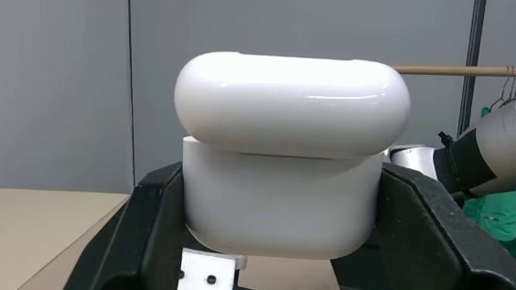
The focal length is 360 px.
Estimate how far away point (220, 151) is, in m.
0.085
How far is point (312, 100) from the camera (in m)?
0.072
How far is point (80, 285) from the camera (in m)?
0.060
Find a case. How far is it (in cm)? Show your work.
Pixel: (283, 182)
Edges: (183, 150), (381, 162)
Size in the image = √((381 − 183)² + (162 − 150)²) = 198 px
Physical size ≈ 4.8 cm
Distance = focal length × physical size / size in the image = 360 × 4.8 / 198 = 8.7 cm
